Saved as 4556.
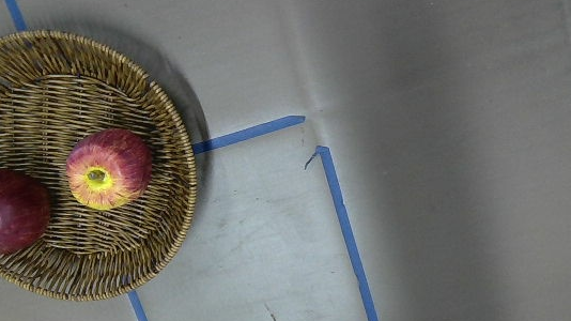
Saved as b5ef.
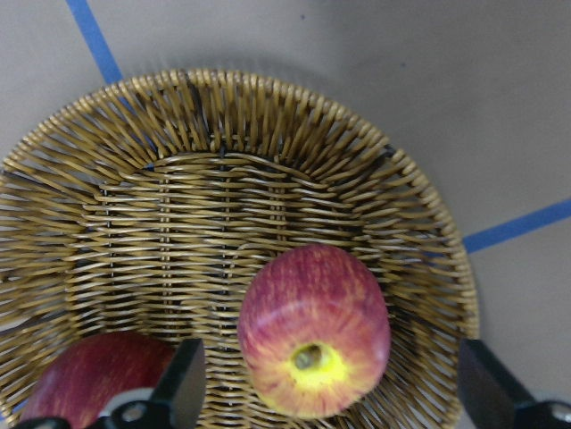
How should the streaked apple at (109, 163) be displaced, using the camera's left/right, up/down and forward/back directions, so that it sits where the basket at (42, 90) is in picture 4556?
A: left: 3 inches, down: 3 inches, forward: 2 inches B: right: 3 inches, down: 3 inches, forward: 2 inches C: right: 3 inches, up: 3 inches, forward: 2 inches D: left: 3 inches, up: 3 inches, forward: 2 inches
D

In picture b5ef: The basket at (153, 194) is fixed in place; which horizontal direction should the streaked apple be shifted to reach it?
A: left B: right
A

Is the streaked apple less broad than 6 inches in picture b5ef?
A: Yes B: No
A

